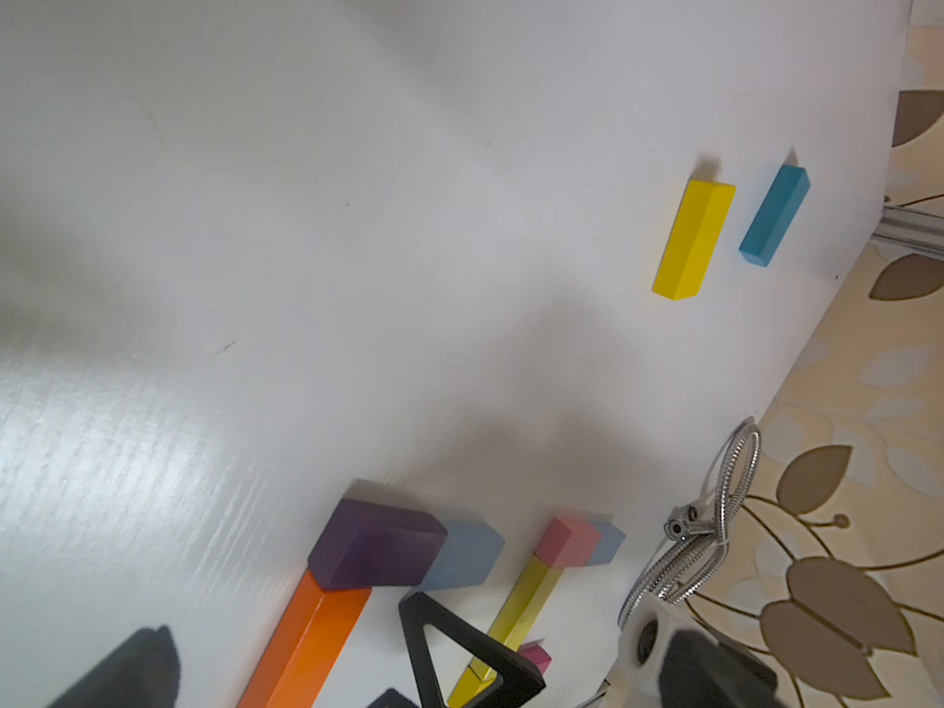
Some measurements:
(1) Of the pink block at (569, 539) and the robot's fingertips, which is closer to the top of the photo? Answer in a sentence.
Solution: The pink block at (569, 539) is nearer the top of the photo than the robot's fingertips.
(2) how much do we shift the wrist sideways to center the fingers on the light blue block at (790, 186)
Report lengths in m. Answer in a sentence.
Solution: To line the gripper up with the light blue block at (790, 186), it needs to move 0.253 m right.
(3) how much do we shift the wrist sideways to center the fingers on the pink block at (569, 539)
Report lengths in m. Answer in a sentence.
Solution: To line the gripper up with the pink block at (569, 539), it needs to move 0.100 m right.
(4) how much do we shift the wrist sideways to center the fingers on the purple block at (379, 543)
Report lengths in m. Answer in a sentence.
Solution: To line the gripper up with the purple block at (379, 543), it needs to move 0.017 m left.
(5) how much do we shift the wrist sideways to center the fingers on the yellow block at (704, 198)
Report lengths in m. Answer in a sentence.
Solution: To line the gripper up with the yellow block at (704, 198), it needs to move 0.151 m right.
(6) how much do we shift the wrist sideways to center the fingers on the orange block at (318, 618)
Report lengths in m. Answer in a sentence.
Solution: To line the gripper up with the orange block at (318, 618), it needs to move 0.040 m left.
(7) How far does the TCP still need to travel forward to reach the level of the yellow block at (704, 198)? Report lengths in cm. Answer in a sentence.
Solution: In the gripper's forward direction, the gap from the tips to the yellow block at (704, 198) measures 21.6 cm.
